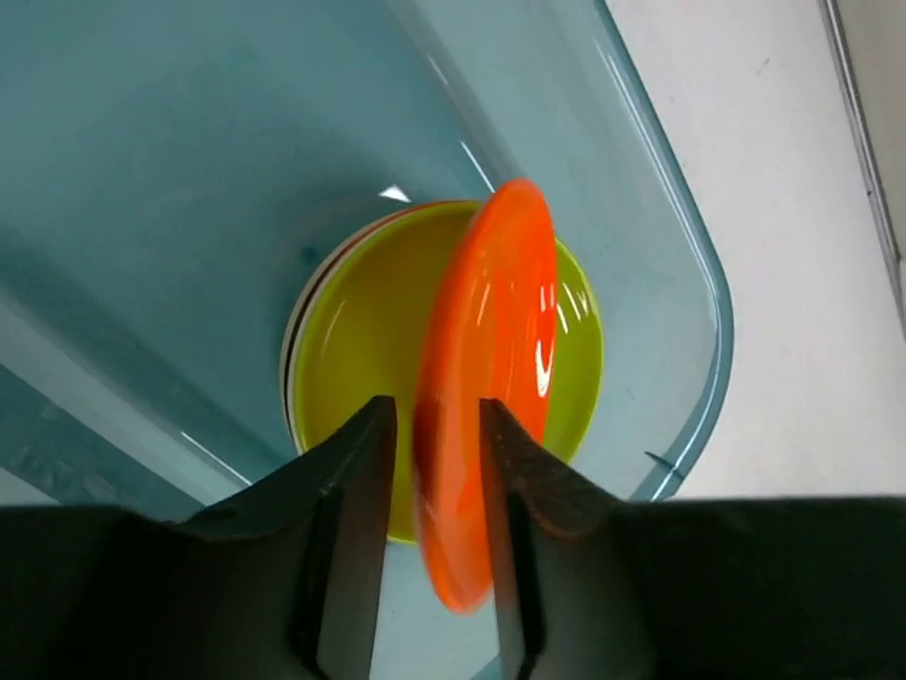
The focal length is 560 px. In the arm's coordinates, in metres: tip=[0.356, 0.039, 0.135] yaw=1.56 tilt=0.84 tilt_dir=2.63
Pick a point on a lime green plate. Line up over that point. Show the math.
Lime green plate: at (361, 333)
Where the gripper would land: (435, 408)
Gap right in the image ≈ 0.005 m (measured parallel to the ground, though from here the point appears left of the landing spot)
Gap up in the image ≈ 0.011 m
Image right, in the arm's axes = (cos(yaw), sin(yaw)) = (cos(1.56), sin(1.56)) = (0.011, 1.000)
Image up, in the arm's axes = (-sin(yaw), cos(yaw)) = (-1.000, 0.011)
Move = gap right × image right + gap up × image up = 0.005 × (0.011, 1.000) + 0.011 × (-1.000, 0.011) = (-0.011, 0.005) m
New position = tip + move = (0.356, 0.039) + (-0.011, 0.005) = (0.345, 0.044) m
Length of the move = √((-0.011)² + 0.005²) = 0.012 m
Lined up before moving (within 0.02 m)? 0.012 < 0.02, so yes
